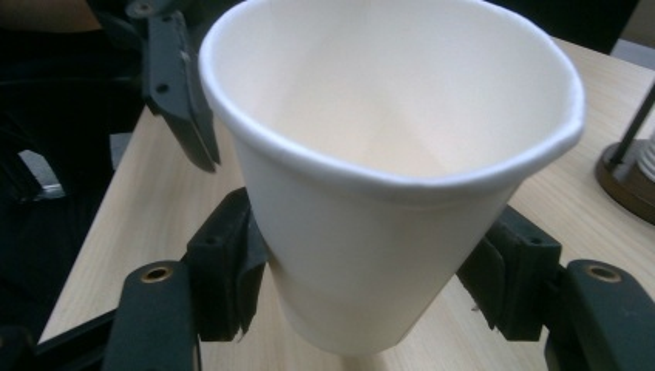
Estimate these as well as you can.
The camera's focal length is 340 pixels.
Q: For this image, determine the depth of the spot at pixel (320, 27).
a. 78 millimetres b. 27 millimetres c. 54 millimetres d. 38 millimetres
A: a
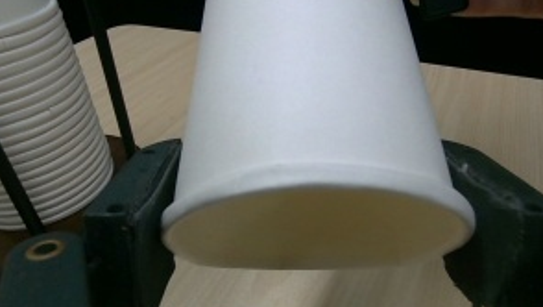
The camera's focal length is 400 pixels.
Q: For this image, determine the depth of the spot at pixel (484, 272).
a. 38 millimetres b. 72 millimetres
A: b
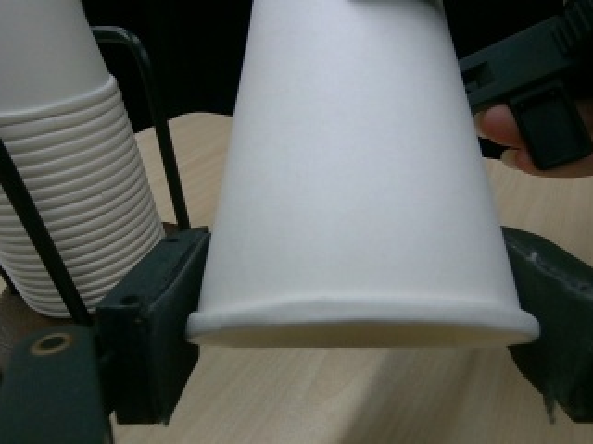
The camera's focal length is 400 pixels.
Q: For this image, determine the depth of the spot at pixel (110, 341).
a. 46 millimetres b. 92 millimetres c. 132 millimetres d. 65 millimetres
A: d
